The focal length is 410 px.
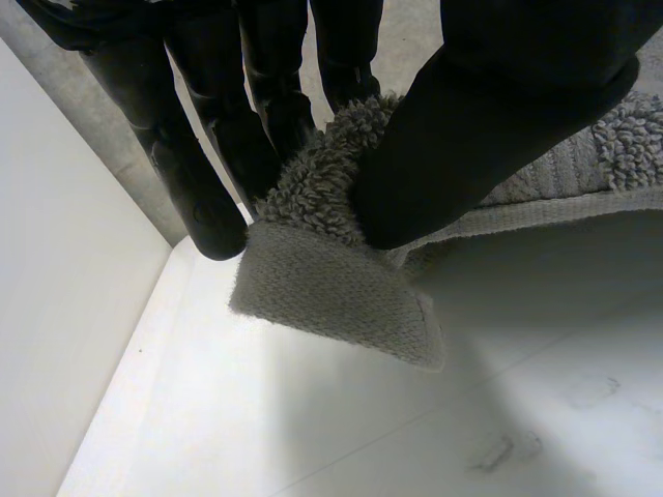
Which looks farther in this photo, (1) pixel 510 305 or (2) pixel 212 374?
(2) pixel 212 374

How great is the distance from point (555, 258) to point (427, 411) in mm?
103

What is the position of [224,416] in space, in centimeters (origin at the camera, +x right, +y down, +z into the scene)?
(-6.3, 9.6, 23.4)

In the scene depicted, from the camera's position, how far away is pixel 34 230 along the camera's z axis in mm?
391

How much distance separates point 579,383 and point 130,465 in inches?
10.04

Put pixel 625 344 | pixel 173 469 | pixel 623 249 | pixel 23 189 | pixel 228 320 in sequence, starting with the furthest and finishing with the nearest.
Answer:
pixel 23 189 > pixel 228 320 > pixel 173 469 > pixel 623 249 > pixel 625 344

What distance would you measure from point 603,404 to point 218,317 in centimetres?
28.3

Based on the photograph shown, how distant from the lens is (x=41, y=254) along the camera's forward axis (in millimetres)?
383

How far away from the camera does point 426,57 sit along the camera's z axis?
628mm

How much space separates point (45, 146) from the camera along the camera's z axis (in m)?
0.482

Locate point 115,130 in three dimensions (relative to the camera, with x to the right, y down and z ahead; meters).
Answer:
(-0.318, -0.178, 0.592)

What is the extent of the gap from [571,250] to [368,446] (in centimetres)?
13.8

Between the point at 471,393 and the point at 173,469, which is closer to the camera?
the point at 471,393

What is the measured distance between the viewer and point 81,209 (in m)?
0.482

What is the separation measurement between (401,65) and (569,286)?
0.535 m

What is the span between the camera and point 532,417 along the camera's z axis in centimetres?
14.5

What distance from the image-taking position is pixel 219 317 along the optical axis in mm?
346

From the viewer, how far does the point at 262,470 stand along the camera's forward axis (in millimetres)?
187

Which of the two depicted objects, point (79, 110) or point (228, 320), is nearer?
point (228, 320)

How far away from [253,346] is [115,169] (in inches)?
18.51

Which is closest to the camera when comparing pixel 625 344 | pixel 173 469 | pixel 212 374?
pixel 625 344

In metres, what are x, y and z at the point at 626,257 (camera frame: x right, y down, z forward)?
(0.133, 0.002, 0.183)

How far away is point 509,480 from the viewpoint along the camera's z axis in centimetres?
13.2
